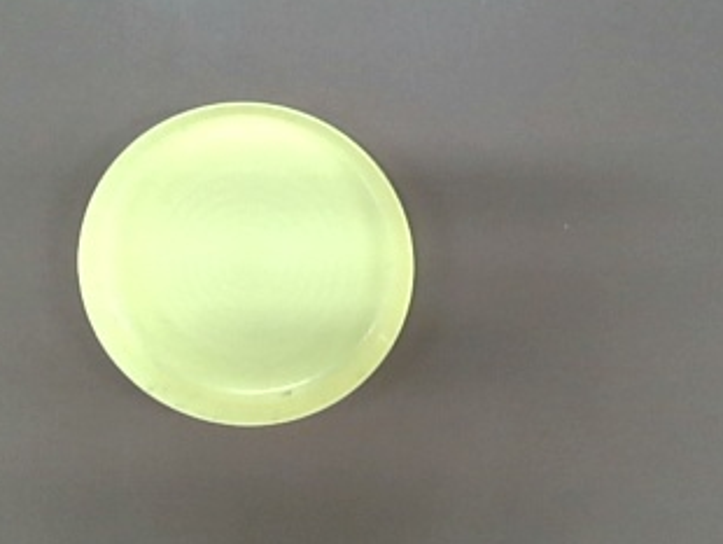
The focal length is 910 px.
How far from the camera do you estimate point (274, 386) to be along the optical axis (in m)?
0.533

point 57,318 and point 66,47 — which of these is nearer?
point 66,47

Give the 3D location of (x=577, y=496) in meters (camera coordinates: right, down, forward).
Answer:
(0.132, 0.138, 0.562)

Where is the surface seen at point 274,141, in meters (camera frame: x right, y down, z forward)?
(-0.048, -0.072, 0.493)

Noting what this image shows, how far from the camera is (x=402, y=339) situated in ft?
1.743

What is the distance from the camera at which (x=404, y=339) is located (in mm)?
531

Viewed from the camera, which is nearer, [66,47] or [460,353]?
[66,47]

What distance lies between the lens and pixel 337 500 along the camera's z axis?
0.557m

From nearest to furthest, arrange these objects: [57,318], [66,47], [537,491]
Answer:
[66,47]
[57,318]
[537,491]

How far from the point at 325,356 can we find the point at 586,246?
0.533 ft

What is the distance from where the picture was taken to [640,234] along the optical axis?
51.9cm

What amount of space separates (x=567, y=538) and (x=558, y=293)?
0.526 feet

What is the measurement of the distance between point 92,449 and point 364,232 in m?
0.212

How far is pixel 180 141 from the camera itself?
1.605 ft

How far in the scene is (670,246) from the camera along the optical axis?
522 millimetres

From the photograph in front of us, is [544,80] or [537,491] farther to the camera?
[537,491]

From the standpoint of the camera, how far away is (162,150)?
48.9cm

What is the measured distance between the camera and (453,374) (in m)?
0.538

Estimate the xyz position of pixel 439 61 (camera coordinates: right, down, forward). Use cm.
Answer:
(4.2, -11.4, 48.9)

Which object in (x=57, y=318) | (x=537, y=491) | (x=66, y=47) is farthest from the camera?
(x=537, y=491)

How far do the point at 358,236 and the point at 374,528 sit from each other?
0.612 feet

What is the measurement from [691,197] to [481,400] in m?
0.167

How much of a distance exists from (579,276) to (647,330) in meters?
0.053
